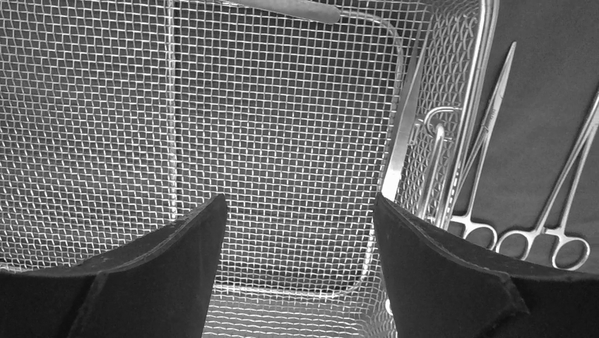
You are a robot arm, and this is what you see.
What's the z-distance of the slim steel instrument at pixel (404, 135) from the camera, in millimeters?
201 millimetres

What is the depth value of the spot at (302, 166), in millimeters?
218 millimetres

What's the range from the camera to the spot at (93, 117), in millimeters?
211 millimetres

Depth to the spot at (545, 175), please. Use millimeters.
220 millimetres

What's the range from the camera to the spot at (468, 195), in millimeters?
226 millimetres

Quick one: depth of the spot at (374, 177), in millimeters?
220 millimetres

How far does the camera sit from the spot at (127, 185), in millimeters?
224 millimetres

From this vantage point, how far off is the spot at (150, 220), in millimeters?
231 millimetres

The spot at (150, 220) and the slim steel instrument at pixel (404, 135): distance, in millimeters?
195 millimetres

